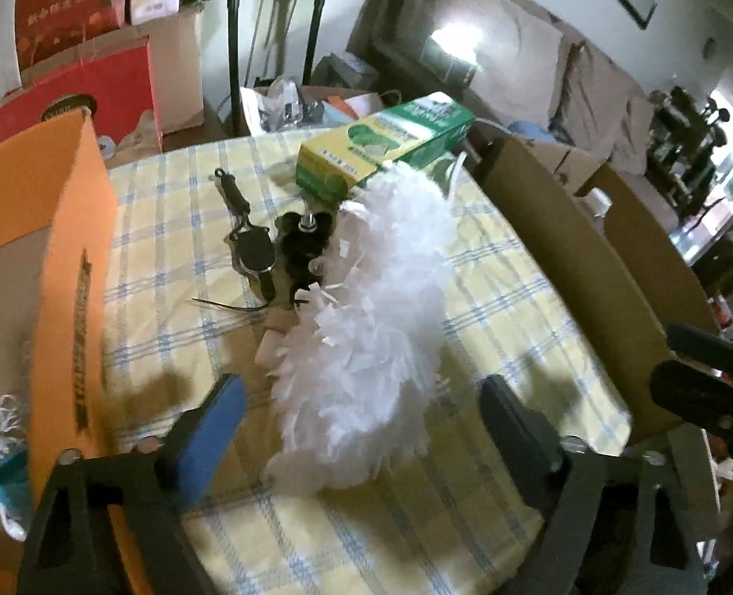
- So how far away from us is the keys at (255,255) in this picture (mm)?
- Approximately 196 mm
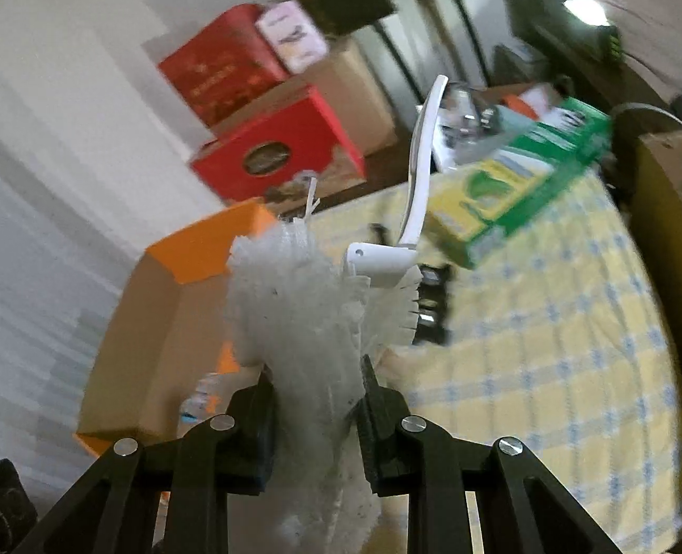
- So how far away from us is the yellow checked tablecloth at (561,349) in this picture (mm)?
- Approximately 195 mm
